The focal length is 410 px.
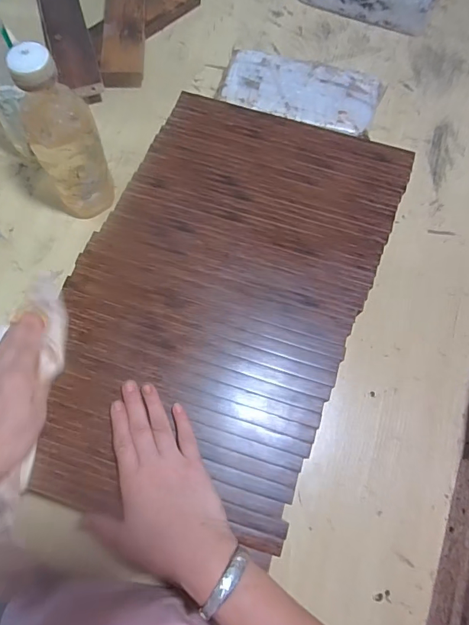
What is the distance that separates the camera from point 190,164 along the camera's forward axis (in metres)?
0.502

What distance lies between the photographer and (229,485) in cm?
39.0

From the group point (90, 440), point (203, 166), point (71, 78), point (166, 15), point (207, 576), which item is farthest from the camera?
point (166, 15)

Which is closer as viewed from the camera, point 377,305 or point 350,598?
point 350,598

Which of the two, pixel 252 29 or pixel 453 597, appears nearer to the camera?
pixel 453 597

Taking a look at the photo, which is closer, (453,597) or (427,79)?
(453,597)

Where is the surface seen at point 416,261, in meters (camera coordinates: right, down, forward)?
(0.236, -0.066, 0.557)

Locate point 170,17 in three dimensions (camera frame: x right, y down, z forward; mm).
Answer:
(-105, -470, 651)

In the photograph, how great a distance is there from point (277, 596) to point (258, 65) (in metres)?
0.612

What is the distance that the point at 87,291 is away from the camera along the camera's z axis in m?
0.442

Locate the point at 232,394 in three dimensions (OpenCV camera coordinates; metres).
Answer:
(-0.004, 0.085, 0.422)

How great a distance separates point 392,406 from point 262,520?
0.213 meters

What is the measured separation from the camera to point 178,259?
1.504 ft

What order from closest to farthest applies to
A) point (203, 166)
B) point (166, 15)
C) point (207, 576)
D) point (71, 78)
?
point (207, 576) < point (203, 166) < point (71, 78) < point (166, 15)

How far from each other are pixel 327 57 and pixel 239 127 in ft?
0.859

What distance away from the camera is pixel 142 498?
35.0cm

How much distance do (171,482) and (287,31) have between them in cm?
69.5

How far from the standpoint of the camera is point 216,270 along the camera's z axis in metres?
0.459

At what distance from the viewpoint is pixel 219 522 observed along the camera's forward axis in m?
0.351

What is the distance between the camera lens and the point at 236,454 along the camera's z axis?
1.315ft

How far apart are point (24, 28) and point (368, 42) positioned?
54.9 centimetres

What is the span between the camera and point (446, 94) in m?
0.664

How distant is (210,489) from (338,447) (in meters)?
0.176
